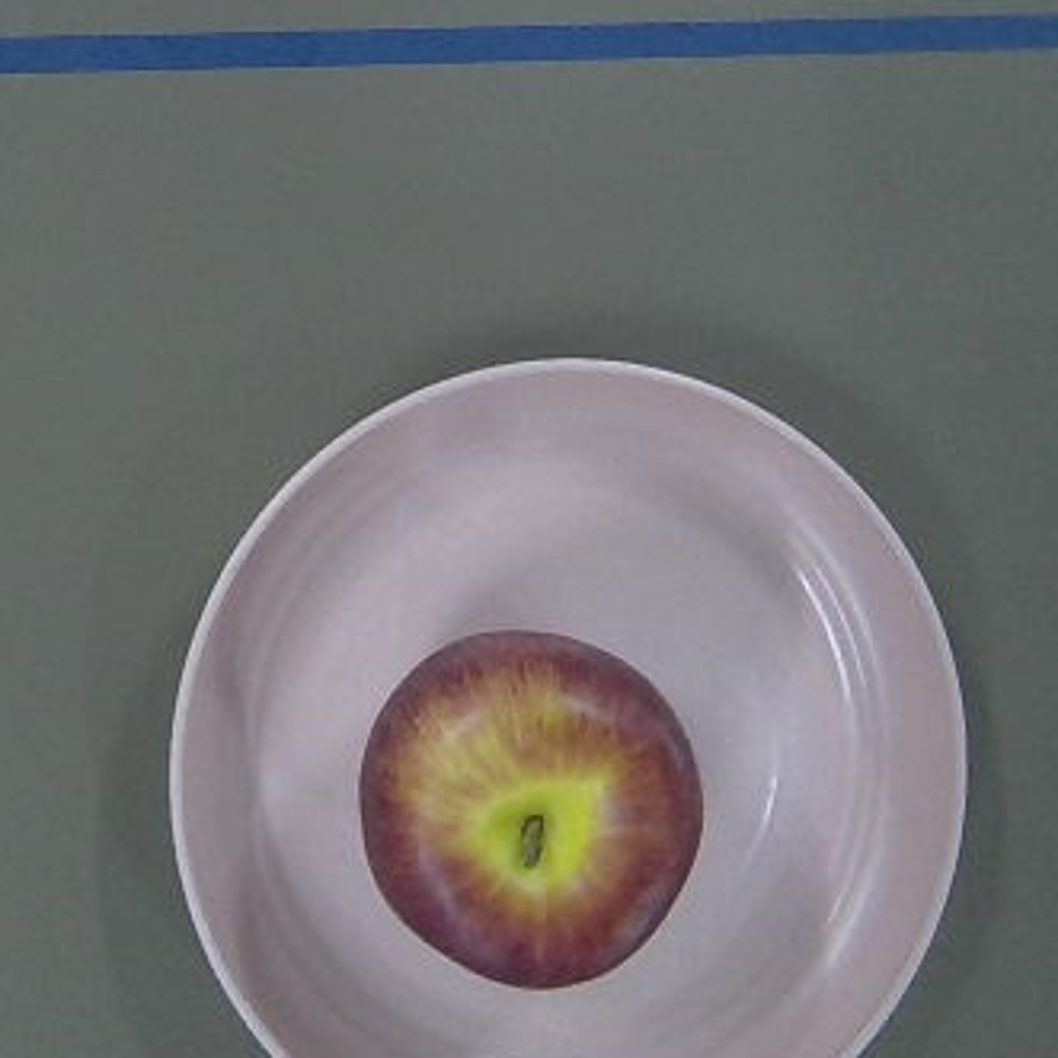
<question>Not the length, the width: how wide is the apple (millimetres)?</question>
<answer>75 mm</answer>
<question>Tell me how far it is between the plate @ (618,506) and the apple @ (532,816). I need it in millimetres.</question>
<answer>101 mm</answer>
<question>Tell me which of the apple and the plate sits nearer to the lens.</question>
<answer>the apple</answer>
